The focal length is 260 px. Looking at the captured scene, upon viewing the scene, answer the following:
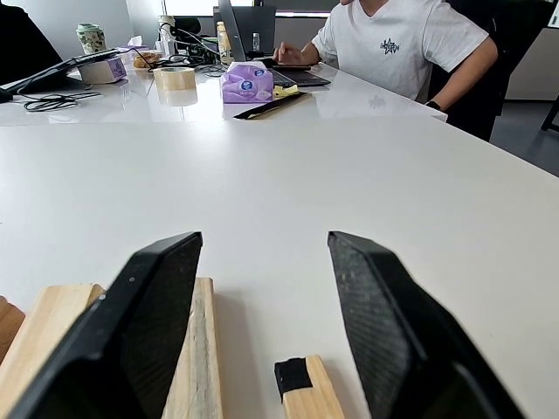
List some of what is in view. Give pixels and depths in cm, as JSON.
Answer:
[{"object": "purple tissue pack", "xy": [247, 85], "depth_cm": 58.1}]

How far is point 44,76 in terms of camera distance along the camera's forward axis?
26.09 inches

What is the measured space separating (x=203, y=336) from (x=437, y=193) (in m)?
0.267

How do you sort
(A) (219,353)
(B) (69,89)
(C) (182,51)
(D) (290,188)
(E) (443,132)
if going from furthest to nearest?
(C) (182,51), (B) (69,89), (E) (443,132), (D) (290,188), (A) (219,353)

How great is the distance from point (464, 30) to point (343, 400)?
1.032 meters

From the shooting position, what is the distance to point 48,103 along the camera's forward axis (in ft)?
1.923

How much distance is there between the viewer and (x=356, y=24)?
0.890 meters

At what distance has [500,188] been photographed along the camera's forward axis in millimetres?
287

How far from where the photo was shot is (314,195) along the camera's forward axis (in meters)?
0.278

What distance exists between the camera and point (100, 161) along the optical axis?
34.7 centimetres

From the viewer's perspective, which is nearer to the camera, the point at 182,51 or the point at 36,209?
the point at 36,209

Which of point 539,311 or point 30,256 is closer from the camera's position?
point 539,311

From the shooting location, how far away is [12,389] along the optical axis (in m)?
0.112

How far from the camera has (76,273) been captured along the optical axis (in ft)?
0.637

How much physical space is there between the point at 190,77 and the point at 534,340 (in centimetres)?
83.6

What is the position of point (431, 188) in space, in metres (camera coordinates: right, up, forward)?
(0.168, 0.040, 0.288)

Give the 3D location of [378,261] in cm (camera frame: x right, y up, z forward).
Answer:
(2.7, -1.0, 7.1)

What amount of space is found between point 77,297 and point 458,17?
1088 millimetres
